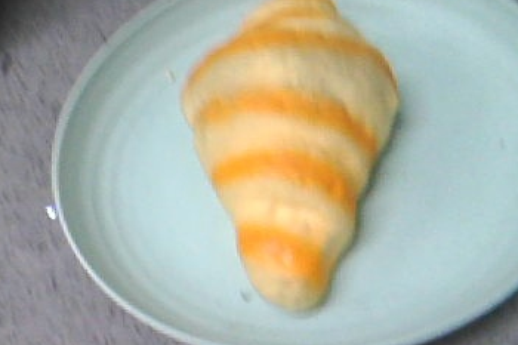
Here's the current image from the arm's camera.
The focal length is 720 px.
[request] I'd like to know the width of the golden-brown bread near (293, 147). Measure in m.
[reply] 0.078 m.
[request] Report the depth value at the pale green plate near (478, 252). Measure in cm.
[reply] 26.4 cm.
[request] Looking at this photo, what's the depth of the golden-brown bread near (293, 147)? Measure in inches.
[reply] 10.3 in.
